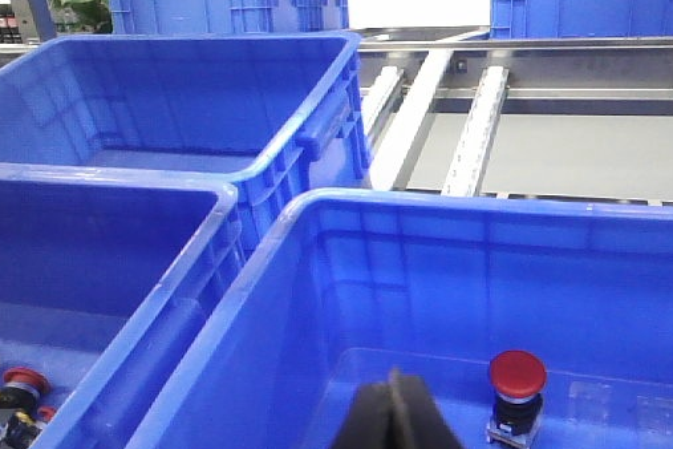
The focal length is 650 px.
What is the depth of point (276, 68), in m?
0.80
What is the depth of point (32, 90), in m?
0.82
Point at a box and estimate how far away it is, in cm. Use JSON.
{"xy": [92, 279], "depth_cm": 61.8}
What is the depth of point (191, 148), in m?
0.90
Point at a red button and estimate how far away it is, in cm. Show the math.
Position in the image: (517, 371)
Edge pixels: (490, 374), (546, 374)
Apparent size = 546 - 490 = 56 px
True size ≈ 3.7 cm
Depth = focal length × true size / apparent size = 650 × 3.7 / 56 = 42.9 cm
